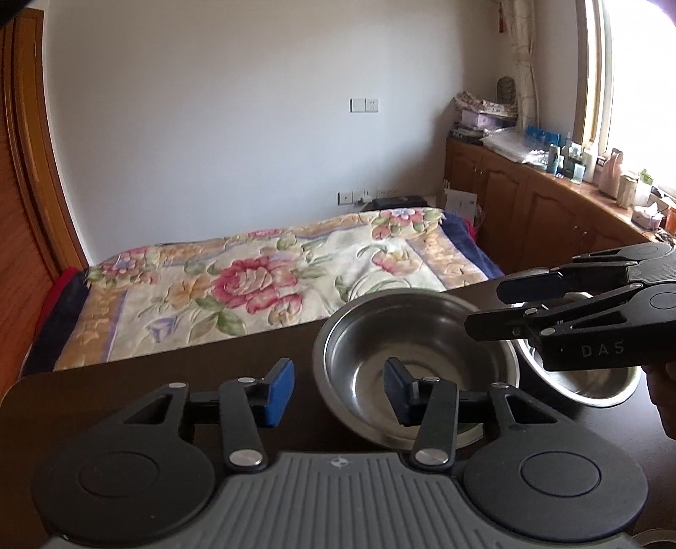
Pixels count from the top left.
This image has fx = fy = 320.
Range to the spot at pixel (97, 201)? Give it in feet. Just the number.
4.6
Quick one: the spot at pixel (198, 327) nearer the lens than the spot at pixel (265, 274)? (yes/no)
yes
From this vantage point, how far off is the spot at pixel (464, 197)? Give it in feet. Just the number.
5.5
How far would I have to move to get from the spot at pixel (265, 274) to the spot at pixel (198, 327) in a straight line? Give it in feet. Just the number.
0.9
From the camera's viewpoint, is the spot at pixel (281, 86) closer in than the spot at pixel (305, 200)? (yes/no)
yes
